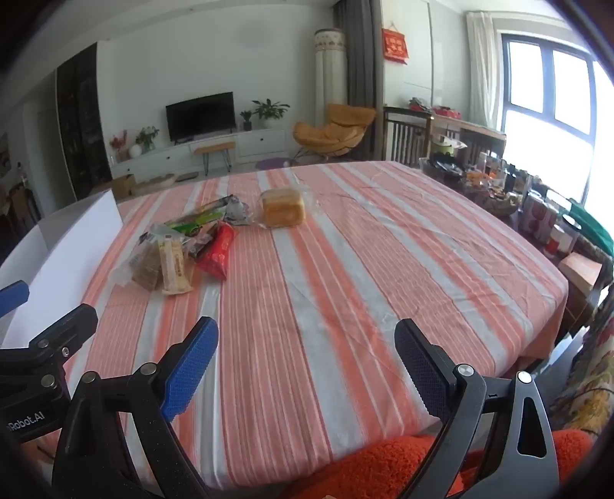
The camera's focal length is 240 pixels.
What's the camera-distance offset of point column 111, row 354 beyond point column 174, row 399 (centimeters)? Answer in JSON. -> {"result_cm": 13.2}
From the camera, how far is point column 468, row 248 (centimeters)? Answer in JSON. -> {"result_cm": 33.9}
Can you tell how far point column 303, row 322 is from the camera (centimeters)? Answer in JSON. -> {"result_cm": 24.3}
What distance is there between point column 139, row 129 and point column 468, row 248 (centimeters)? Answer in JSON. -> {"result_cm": 337.7}
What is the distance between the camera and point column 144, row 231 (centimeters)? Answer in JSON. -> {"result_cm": 42.2}
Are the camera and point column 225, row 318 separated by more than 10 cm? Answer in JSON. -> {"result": true}
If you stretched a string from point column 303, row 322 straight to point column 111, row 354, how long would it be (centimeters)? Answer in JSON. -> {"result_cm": 23.8}
